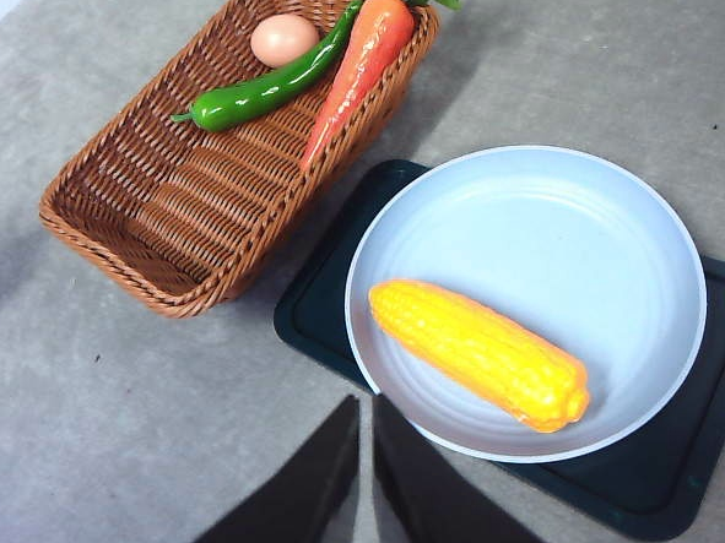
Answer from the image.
- Quick one: depth of the surface at (571,321), in centimetres? Round it.
- roughly 32 centimeters
- Depth estimate for the surface at (418,308), please. (in centimetres) Round it.
- roughly 31 centimeters
- Give a pixel on a flat black rectangular tray, and its distance along the optical axis in centimetres. If it isn't there, say "n/a".
- (648,489), 28 centimeters
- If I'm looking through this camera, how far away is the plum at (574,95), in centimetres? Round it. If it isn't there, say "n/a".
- n/a
- i need the depth for the glossy green pepper
(in centimetres) Round it. If it isn't there, say "n/a".
- roughly 45 centimeters
